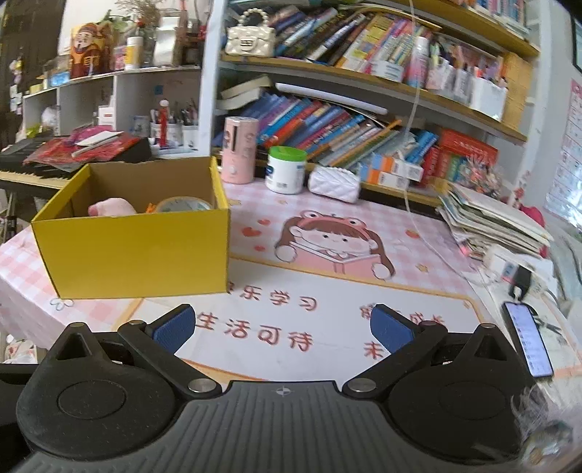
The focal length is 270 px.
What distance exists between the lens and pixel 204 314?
31.3 cm

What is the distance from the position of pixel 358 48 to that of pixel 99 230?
0.753 metres

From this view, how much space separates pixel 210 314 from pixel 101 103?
1.318 m

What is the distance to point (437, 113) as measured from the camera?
74.9 centimetres

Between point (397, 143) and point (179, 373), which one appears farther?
point (397, 143)

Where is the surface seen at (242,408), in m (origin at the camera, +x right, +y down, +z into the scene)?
(-0.008, 0.035, 0.049)

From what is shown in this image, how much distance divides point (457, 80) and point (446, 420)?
2.558 feet

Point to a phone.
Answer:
(527, 340)

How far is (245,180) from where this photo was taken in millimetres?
687

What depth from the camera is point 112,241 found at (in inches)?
10.28

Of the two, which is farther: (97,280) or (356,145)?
(356,145)

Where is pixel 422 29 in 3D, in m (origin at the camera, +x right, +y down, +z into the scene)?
(0.401, -0.598, 0.510)

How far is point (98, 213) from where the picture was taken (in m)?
0.336

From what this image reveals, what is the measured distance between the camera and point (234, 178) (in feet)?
2.218

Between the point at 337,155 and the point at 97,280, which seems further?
the point at 337,155

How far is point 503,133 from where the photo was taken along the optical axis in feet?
1.968

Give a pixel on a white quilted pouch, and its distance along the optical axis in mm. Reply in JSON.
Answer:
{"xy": [335, 184], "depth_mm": 650}

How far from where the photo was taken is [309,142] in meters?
0.764

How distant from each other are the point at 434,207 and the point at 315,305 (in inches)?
22.64

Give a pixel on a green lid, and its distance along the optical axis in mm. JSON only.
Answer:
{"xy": [288, 154], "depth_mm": 616}

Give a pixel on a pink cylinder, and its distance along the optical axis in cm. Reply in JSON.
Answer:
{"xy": [238, 149], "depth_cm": 63.7}
